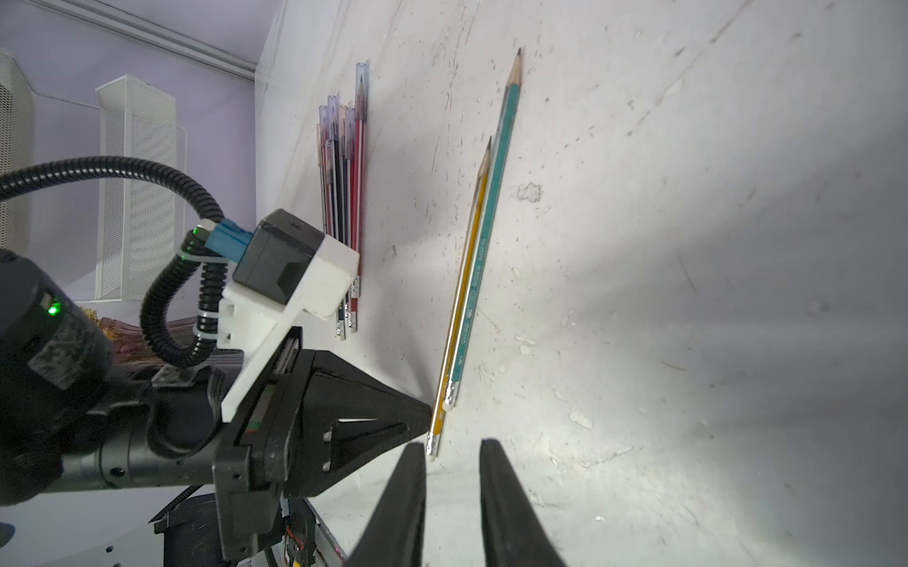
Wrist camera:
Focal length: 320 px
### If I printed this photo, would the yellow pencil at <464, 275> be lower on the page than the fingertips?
No.

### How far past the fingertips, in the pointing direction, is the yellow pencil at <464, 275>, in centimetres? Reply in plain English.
Only counting the approach direction, the yellow pencil at <464, 275> is forward of the fingertip plane by 10.6cm.

